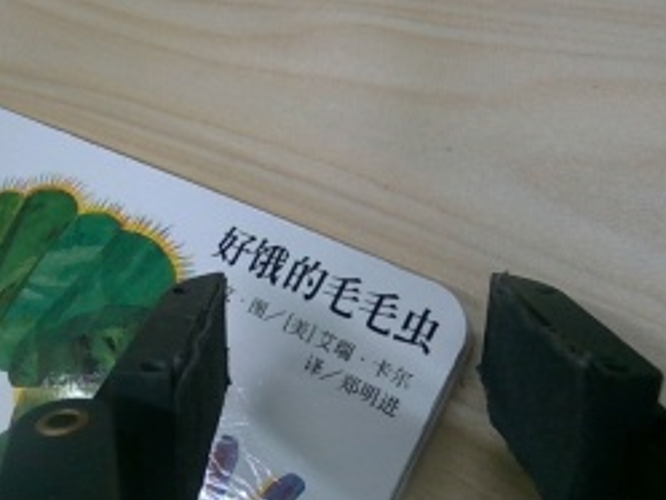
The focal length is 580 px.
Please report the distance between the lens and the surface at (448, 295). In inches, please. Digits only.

4.4

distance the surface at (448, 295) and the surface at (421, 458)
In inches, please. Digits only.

1.3

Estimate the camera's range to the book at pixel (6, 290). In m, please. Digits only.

0.150

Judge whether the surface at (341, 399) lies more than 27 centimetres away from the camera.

no

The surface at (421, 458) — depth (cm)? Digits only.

11.2

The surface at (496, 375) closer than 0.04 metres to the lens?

no

